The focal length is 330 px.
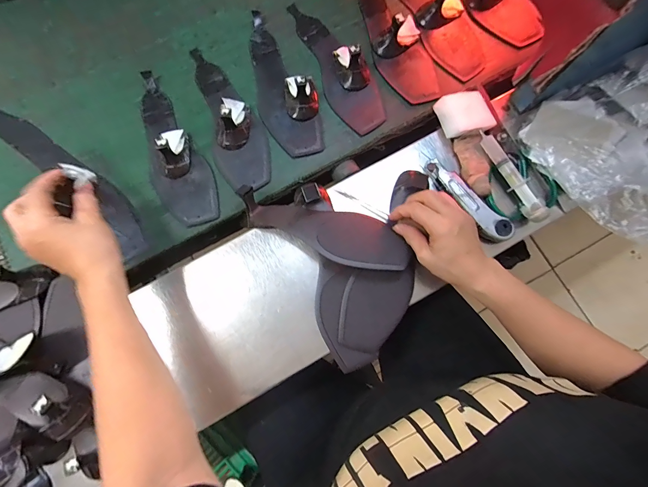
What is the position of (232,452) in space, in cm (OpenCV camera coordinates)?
(-17.1, 39.1, 60.9)

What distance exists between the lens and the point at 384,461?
0.839ft

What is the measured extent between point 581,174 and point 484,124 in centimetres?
13.8

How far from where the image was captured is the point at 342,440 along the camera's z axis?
1.420 ft

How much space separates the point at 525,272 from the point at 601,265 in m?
0.319

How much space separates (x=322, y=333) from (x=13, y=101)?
1.961 feet

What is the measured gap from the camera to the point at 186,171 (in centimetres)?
48.6

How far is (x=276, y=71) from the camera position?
52.3 cm

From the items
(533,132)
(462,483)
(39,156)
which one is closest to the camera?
(462,483)

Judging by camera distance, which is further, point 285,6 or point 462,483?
point 285,6

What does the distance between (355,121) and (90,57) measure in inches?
17.77

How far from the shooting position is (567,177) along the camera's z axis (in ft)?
1.408

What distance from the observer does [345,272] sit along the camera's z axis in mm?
430

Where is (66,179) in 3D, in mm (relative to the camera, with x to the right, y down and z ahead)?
(-280, -69, 355)

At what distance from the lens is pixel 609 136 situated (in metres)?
0.442

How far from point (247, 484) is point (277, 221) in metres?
0.497

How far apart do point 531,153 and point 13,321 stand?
0.741m

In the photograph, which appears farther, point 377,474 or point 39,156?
point 39,156

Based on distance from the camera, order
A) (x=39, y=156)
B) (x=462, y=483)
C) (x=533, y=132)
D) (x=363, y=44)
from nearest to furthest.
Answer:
(x=462, y=483) < (x=39, y=156) < (x=533, y=132) < (x=363, y=44)

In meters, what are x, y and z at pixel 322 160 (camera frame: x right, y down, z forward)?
(-0.002, -0.125, 0.493)

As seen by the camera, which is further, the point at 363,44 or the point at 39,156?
the point at 363,44

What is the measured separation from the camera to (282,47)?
53.7 cm

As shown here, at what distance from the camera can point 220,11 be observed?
1.799 feet
